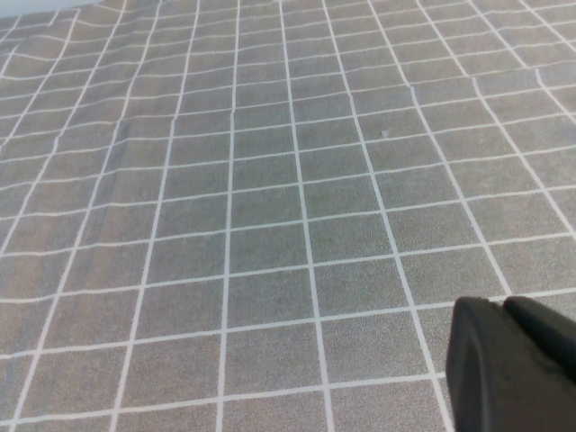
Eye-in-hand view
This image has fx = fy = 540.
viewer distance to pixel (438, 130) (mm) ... 420
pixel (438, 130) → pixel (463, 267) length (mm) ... 147
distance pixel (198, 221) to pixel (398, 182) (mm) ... 142
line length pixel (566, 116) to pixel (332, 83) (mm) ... 197
